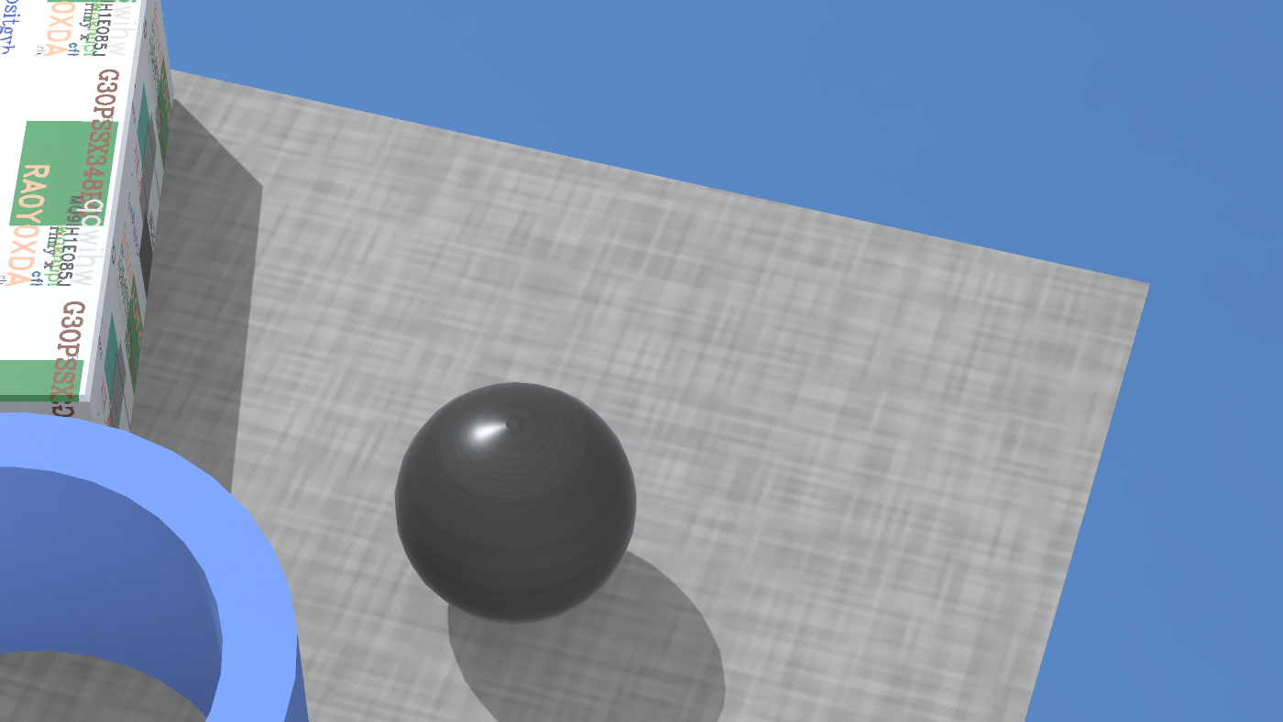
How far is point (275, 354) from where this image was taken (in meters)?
0.621

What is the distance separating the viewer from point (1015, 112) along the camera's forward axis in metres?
1.598

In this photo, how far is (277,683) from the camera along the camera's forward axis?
51.4 cm

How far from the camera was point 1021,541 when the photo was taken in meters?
0.593

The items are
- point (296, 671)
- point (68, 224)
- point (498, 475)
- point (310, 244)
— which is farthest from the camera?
point (310, 244)

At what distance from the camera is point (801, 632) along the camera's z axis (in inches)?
22.83

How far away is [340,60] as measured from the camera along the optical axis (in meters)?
1.622

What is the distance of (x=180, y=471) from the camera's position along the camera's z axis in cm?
54.1

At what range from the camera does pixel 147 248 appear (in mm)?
629

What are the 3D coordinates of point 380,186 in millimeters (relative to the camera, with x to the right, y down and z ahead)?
(-49, -33, 649)

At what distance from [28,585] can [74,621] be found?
0.011 metres

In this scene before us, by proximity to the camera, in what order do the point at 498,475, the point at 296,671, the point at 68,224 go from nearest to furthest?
the point at 296,671
the point at 498,475
the point at 68,224

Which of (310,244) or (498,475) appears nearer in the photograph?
(498,475)

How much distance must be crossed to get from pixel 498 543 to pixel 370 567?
0.140 feet

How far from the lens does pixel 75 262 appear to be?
1.918 ft

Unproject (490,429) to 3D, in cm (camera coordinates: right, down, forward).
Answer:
(-2.4, 1.1, 55.8)

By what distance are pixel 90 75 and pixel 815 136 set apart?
3.253 ft

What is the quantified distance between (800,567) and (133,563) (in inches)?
4.49

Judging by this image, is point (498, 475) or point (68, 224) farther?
point (68, 224)

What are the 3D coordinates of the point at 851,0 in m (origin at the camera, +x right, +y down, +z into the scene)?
(0.100, -0.171, 1.649)

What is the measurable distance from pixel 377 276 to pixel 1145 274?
93.7 centimetres

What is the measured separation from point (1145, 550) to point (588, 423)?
2.933ft

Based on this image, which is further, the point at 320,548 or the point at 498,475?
the point at 320,548
